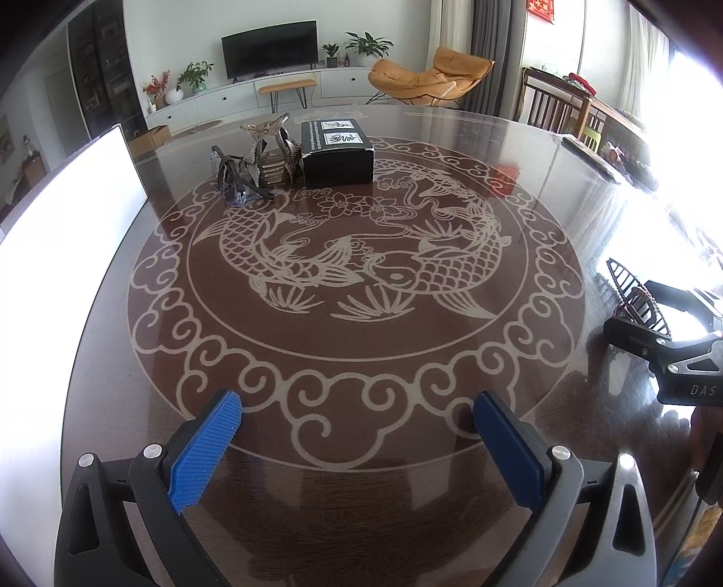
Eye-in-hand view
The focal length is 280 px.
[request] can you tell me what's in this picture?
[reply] a gripper with blue pads is held over a shiny dark table decorated with a round fish design, with a black box and some small metallic-looking items on it and a living room behind.
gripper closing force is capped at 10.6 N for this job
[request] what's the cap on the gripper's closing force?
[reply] the closing force is capped at 10.6 N.
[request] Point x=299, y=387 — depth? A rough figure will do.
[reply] 116 mm.
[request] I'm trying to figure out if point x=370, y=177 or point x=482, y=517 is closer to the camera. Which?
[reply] Point x=482, y=517.
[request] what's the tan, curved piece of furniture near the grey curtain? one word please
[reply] chair
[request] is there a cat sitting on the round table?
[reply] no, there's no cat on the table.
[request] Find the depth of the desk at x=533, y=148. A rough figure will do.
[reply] 316 mm.
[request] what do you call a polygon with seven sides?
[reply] a heptagon
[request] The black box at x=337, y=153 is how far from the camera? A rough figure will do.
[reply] 185 mm.
